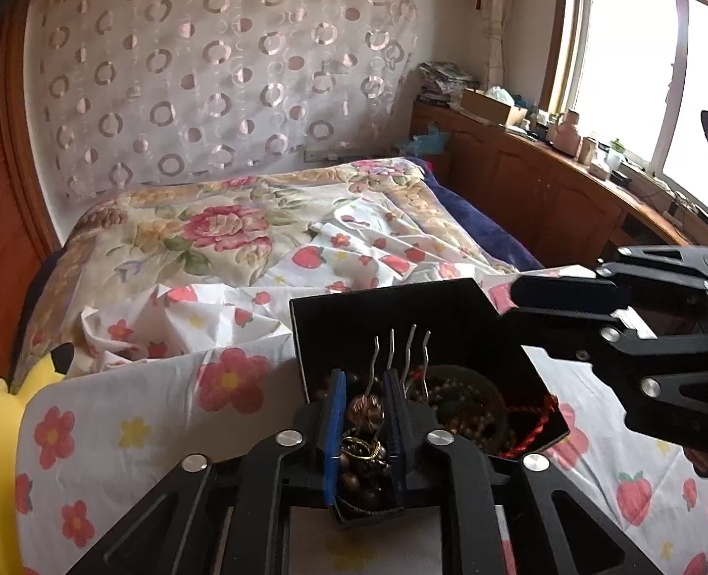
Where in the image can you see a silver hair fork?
[408, 352]

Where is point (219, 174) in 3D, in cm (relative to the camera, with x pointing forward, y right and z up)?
(166.1, -80.7, 68.4)

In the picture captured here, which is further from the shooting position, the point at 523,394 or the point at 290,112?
the point at 290,112

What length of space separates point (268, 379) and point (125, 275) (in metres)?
0.675

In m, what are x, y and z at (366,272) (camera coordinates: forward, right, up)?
(0.662, 0.026, 0.031)

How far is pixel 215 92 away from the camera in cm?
133.3

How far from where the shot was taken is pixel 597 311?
0.358 ft

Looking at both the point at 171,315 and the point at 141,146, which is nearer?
the point at 171,315

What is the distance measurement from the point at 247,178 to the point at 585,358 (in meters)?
1.217

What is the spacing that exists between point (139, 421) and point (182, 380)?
4.6 centimetres

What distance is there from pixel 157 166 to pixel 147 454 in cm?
182.5

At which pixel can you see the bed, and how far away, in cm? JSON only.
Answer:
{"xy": [173, 402], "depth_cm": 17.7}

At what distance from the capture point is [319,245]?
77.6 centimetres

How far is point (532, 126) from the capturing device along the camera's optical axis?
136.9cm

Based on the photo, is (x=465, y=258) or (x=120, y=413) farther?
(x=465, y=258)

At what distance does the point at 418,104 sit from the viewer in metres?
1.797

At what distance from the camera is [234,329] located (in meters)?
0.489

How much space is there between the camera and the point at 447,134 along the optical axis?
162.7cm

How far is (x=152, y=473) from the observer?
136mm
